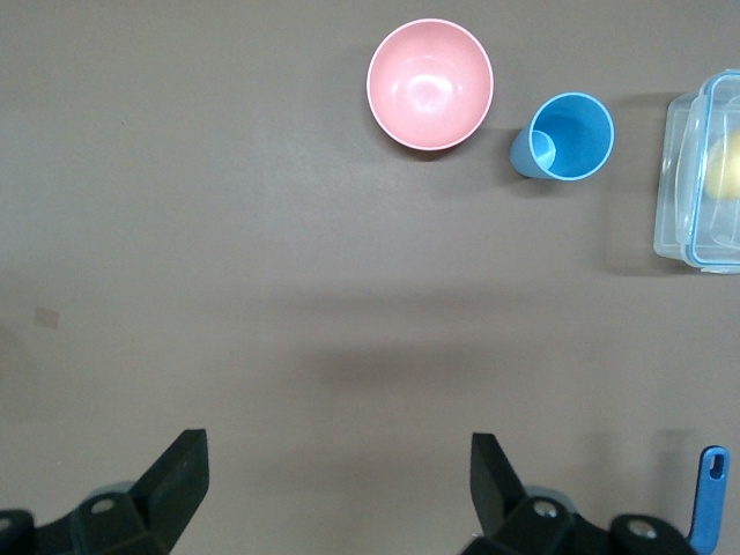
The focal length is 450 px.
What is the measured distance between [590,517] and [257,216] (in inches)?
23.00

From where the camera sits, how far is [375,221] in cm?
54.3

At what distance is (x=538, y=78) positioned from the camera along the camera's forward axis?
1.714 feet

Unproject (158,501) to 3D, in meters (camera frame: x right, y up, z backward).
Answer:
(-0.056, -0.058, -0.115)

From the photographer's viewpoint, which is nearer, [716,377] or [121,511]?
[121,511]

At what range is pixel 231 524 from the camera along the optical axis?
59.1 centimetres

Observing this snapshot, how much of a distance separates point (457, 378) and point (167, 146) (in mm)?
455

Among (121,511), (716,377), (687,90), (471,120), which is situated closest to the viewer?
(121,511)

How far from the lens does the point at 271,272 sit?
55.0 centimetres

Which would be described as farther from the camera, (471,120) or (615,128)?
(615,128)

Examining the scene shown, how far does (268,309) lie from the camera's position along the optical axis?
21.87 inches

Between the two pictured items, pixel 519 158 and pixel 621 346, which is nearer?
pixel 519 158

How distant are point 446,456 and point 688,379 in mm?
324

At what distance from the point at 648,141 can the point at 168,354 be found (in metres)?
0.644

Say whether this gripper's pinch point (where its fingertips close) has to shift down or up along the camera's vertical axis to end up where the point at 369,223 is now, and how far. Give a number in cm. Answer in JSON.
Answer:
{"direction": "up", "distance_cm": 12.7}

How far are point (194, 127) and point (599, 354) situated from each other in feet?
1.873

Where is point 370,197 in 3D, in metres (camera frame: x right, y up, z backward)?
(-0.003, 0.099, -0.539)

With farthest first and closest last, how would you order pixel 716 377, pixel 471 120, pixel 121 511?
pixel 716 377, pixel 471 120, pixel 121 511

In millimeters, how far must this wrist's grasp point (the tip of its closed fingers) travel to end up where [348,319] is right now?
394

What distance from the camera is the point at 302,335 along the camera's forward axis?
0.560 m

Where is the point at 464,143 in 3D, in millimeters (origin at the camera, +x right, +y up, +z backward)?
(109, 161, -532)

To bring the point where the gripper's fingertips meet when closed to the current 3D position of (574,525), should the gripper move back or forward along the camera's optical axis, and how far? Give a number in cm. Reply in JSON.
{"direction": "back", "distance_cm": 6.3}

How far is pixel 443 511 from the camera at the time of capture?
58.9 cm

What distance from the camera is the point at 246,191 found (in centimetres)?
53.8

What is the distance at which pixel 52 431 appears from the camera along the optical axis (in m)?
0.575

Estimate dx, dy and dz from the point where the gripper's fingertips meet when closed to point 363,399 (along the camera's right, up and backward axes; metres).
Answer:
(-0.001, -0.093, -0.406)

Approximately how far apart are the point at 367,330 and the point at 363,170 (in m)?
0.195
